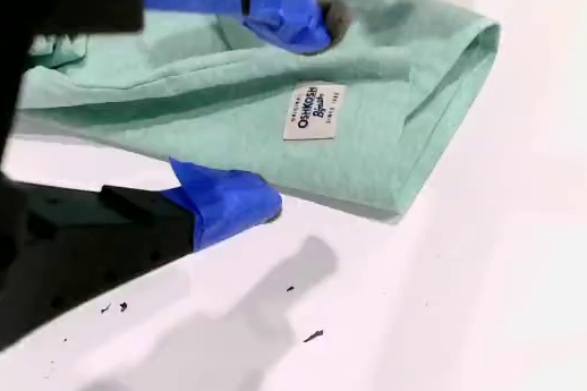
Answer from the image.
A gripper closing on the tag seen at 314,115 needs an opening of about 1.8 centimetres.
Measured point to point, the tag seen at 314,115 and the fabric seen at 409,77 are 3.5 centimetres apart.
